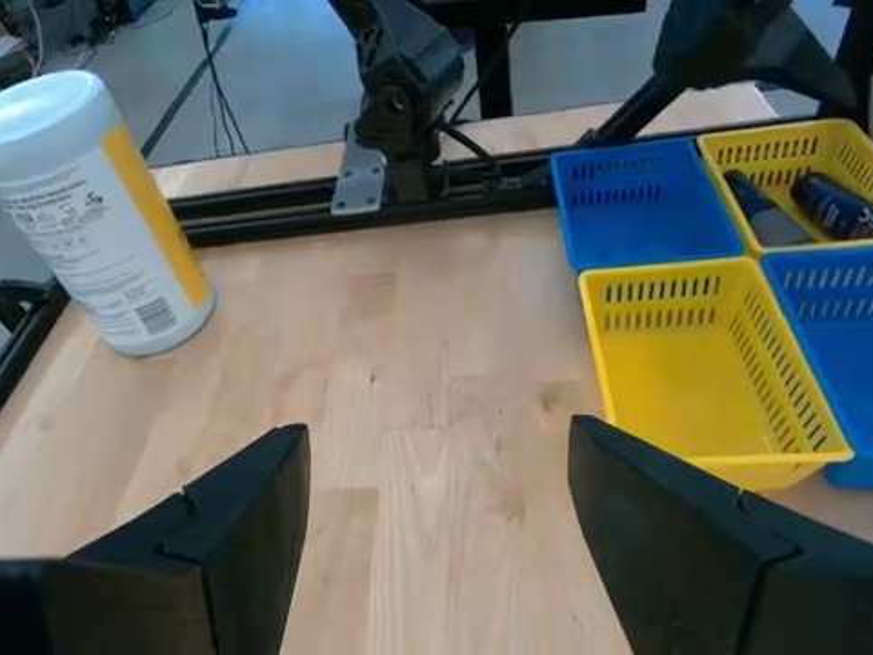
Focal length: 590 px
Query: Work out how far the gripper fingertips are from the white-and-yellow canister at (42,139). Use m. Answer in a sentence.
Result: Right now, the white-and-yellow canister is 0.381 m from the gripper tips.
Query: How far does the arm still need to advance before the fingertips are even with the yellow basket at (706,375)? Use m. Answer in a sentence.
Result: The gripper's remaining advance to be level with the yellow basket at (706,375) is 0.264 m.
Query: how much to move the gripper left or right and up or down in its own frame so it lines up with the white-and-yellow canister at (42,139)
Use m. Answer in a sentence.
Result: In the gripper's own frame, pointing the fingers straight at the white-and-yellow canister at (42,139) calls for a shift of 0.230 m left and 0.045 m up.
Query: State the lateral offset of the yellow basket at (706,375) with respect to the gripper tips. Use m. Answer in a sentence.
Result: To line the gripper up with the yellow basket at (706,375), it needs to move 0.207 m right.
